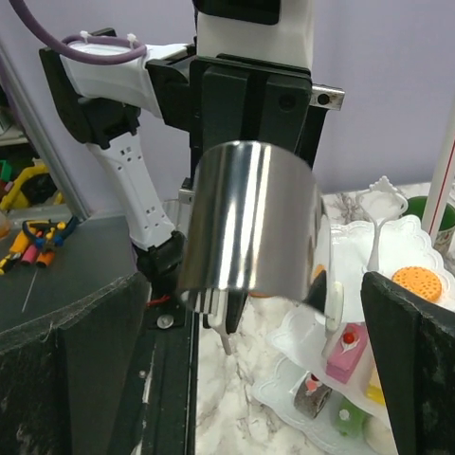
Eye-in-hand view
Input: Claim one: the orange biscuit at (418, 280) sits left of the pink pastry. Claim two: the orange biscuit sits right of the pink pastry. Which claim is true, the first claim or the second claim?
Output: the second claim
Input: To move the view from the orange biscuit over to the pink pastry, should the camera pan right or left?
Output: left
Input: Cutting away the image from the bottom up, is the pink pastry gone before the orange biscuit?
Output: yes
